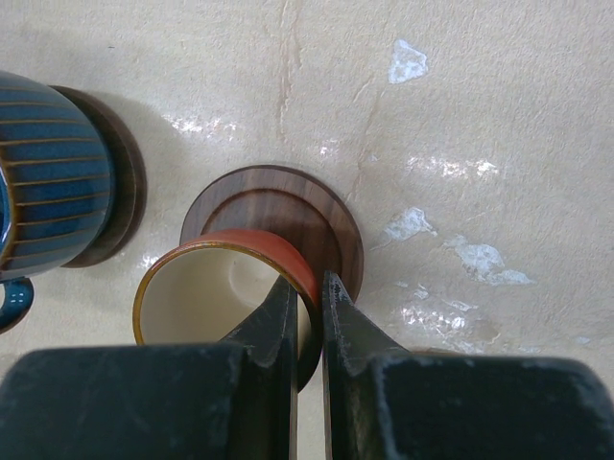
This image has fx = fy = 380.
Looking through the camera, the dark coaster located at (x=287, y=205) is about 17.2 centimeters away.
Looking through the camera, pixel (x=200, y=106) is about 17.5 centimeters away.
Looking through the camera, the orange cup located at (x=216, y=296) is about 16.1 centimeters away.
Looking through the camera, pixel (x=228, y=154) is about 17.8 centimeters away.
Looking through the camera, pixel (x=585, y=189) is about 15.9 centimeters away.
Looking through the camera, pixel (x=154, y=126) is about 18.0 centimeters away.
